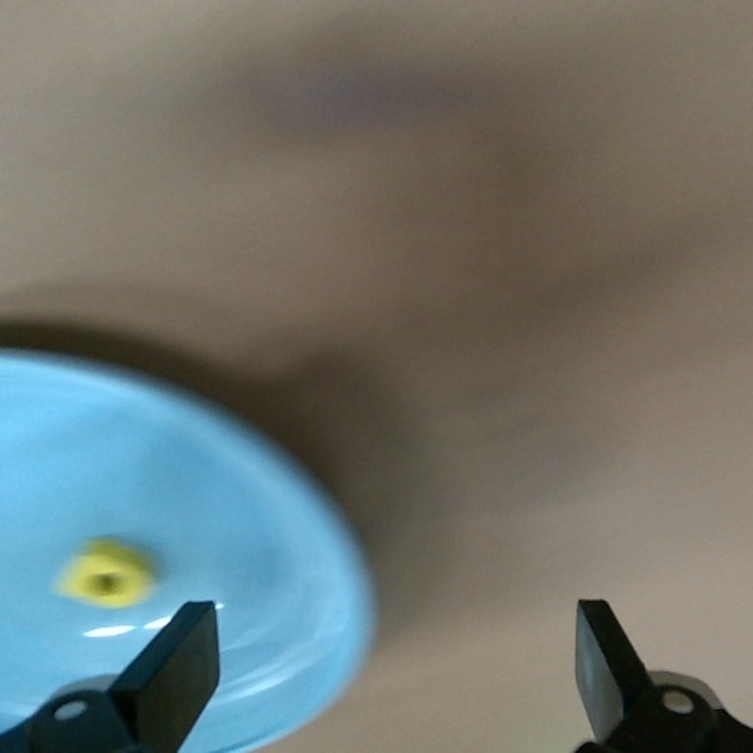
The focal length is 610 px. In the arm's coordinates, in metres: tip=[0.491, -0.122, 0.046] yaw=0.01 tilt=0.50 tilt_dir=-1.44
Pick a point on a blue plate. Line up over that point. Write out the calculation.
Blue plate: pixel (58, 454)
Spot straight below the gripper: (396, 481)
Error right in the picture ≈ -0.103 m
Error up in the picture ≈ 0.024 m
Picture right, in the arm's axes = (cos(yaw), sin(yaw)) = (cos(0.01), sin(0.01)) = (1.000, 0.010)
Picture up, in the arm's axes = (-sin(yaw), cos(yaw)) = (-0.010, 1.000)
Move = error right × picture right + error up × picture up = -0.103 × (1.000, 0.010) + 0.024 × (-0.010, 1.000) = (-0.103, 0.023) m
New position = tip + move = (0.491, -0.122) + (-0.103, 0.023) = (0.388, -0.099) m
Length of the move = √((-0.103)² + 0.023²) = 0.106 m
Lined up to begin with (within 0.02 m)? 0.106 ≥ 0.02, so no
